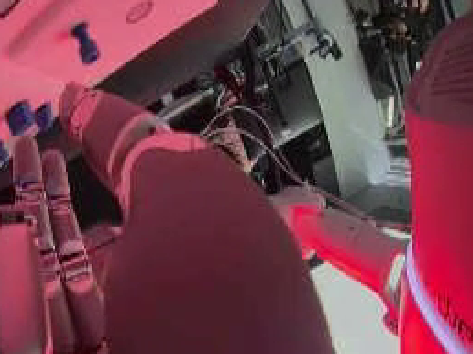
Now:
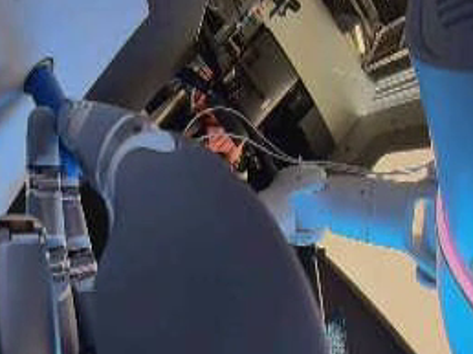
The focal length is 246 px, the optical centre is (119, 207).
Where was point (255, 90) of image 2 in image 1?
[279, 116]
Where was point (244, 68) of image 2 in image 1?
[274, 91]
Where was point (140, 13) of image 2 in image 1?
[210, 1]
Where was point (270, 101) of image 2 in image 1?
[291, 131]
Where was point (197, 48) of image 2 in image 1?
[238, 53]
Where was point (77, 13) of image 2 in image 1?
out of view
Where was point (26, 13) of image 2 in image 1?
out of view
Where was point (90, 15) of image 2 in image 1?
out of view
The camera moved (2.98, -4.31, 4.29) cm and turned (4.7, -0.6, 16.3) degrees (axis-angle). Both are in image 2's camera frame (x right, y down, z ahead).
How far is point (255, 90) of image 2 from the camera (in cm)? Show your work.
In image 1: (279, 116)
Lens distortion: too large to triangulate
Depth: about 122.1 cm
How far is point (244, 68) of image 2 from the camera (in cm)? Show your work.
In image 1: (274, 91)
Lens distortion: too large to triangulate
Depth: about 120.7 cm
